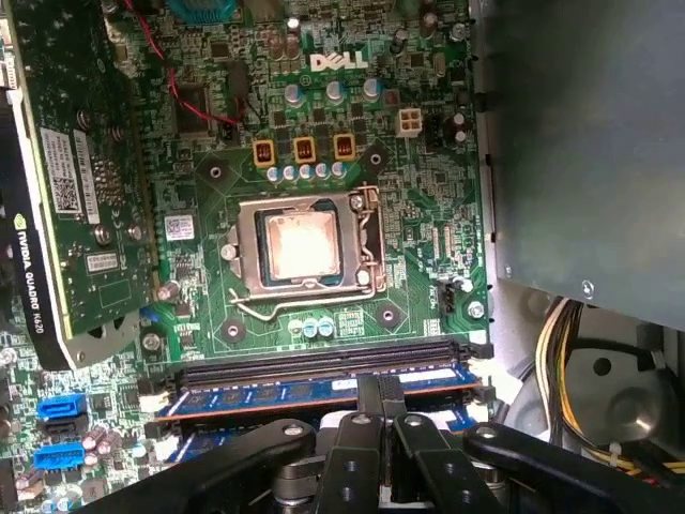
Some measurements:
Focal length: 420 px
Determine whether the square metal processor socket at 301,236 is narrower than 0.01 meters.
no

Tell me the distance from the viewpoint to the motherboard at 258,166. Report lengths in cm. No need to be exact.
19 centimeters

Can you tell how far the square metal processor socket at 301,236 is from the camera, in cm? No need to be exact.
20 centimeters

